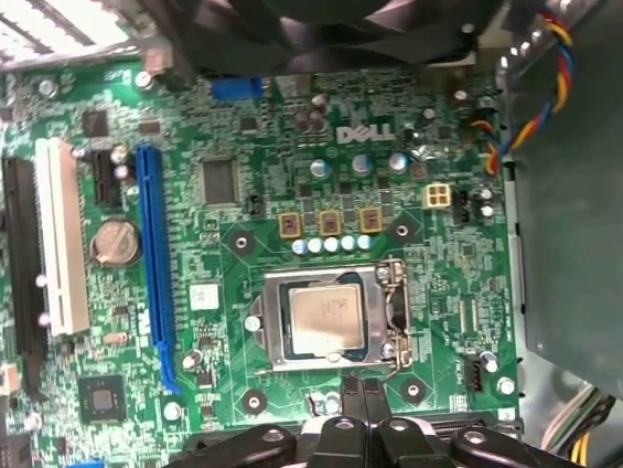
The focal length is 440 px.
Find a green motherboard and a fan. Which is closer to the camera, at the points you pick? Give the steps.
Green motherboard: pixel (212, 294), depth ≈ 20.6 cm
Fan: pixel (322, 17), depth ≈ 11.8 cm
Depths: 11.8 < 20.6
Closer to the camera: fan
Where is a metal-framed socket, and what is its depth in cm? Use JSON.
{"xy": [378, 316], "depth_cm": 20.3}
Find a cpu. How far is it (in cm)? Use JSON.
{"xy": [323, 322], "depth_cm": 20.1}
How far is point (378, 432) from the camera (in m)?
0.115
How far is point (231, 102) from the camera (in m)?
0.205
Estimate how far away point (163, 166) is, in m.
0.206
